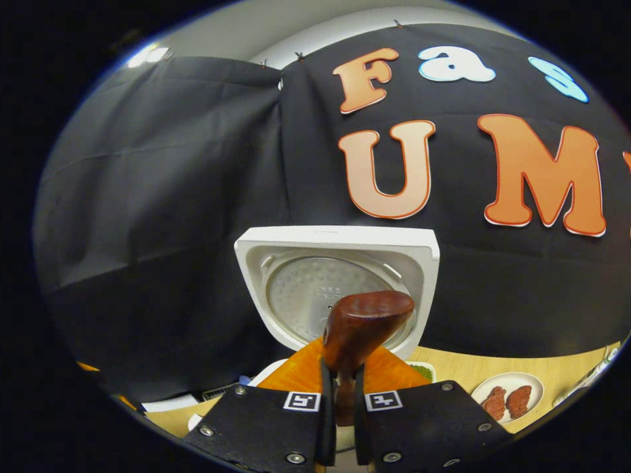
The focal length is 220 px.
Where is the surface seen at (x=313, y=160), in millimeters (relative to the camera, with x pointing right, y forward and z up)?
(-11, 717, 309)

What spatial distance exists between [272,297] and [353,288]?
0.111 m

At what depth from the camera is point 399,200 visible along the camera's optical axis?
0.517m

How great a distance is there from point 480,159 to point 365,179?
327 mm

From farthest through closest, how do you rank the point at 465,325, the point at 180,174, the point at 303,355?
the point at 180,174 > the point at 465,325 > the point at 303,355

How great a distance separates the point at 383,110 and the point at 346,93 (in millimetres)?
178

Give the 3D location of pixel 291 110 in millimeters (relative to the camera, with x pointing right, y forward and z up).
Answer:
(-118, 740, 598)

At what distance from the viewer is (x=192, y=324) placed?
77.3cm

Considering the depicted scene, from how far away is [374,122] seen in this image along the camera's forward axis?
51.8cm

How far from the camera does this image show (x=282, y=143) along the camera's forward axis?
0.814 m

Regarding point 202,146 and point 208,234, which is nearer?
point 202,146

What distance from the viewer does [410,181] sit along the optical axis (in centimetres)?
48.3

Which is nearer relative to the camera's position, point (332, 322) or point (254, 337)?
point (332, 322)

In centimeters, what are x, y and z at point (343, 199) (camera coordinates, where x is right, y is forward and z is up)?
(8.8, 66.2, 13.5)

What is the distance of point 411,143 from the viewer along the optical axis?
0.452m

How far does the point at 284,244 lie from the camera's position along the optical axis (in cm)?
20.5

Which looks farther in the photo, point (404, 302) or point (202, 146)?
point (202, 146)

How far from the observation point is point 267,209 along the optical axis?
2.718 feet

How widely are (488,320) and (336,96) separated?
3.048 feet

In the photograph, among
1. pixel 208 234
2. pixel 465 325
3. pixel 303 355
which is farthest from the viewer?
pixel 208 234

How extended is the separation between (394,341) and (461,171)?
436 mm

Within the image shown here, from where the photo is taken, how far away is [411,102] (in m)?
0.415

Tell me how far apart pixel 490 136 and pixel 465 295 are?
454 millimetres
